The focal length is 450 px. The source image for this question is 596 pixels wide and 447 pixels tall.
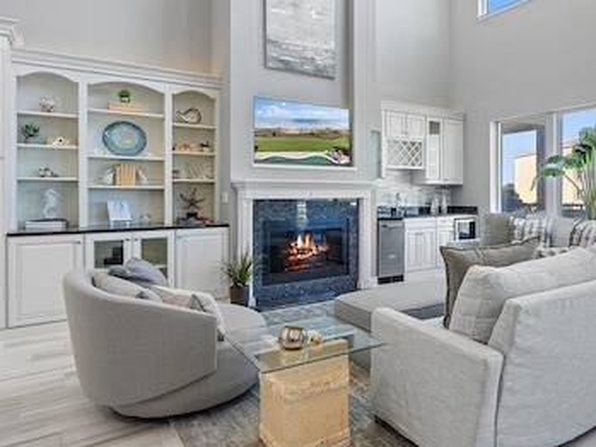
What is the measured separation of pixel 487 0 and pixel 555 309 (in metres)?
6.47

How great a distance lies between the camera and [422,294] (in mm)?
3358

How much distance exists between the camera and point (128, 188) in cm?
529

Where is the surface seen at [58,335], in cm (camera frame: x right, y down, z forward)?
(-206, 98, 457)

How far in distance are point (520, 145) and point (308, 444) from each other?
5568mm

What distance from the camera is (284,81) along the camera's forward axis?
17.7 ft

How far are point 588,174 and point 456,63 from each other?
10.7 feet

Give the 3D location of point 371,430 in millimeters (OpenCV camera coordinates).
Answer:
(412, 1098, 2418)

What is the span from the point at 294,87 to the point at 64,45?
2.40m

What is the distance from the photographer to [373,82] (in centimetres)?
579

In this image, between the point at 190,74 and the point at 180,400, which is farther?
the point at 190,74

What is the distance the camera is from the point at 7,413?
120 inches

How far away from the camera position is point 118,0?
17.5 ft

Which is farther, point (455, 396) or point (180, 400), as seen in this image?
point (180, 400)

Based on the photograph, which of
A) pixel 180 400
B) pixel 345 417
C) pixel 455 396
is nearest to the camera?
pixel 455 396

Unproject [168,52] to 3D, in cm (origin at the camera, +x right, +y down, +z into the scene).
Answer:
(-146, -204, 558)

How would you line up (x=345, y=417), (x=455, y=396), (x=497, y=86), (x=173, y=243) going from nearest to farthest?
(x=455, y=396) → (x=345, y=417) → (x=173, y=243) → (x=497, y=86)

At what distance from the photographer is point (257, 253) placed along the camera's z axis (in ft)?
17.2

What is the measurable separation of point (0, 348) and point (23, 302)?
0.40 m

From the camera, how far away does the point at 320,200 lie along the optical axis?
5541 millimetres

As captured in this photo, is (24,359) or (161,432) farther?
(24,359)

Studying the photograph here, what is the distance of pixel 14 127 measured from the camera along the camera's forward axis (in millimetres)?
4647

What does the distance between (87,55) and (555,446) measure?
18.1 feet
